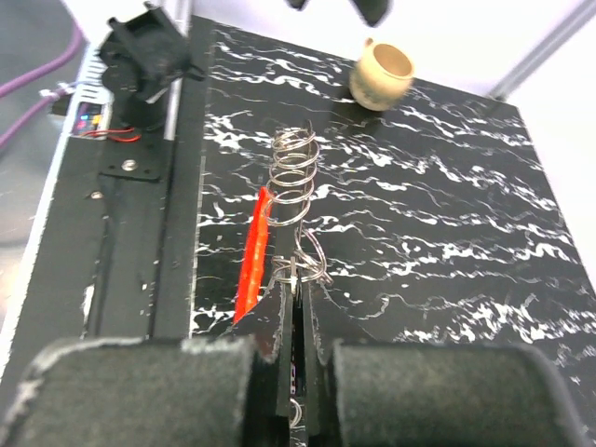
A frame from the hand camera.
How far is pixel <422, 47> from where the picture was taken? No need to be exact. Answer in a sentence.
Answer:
The camera sees pixel <422, 47> at a depth of 30in.
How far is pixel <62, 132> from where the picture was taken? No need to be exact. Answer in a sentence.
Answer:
The camera sees pixel <62, 132> at a depth of 18in.
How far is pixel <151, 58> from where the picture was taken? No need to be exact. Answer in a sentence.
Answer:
The camera sees pixel <151, 58> at a depth of 15in.
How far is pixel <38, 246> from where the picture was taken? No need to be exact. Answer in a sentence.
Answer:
The camera sees pixel <38, 246> at a depth of 15in.
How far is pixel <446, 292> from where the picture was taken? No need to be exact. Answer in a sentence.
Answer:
The camera sees pixel <446, 292> at a depth of 21in.
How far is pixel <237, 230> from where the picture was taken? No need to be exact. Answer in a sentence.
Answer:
The camera sees pixel <237, 230> at a depth of 19in.
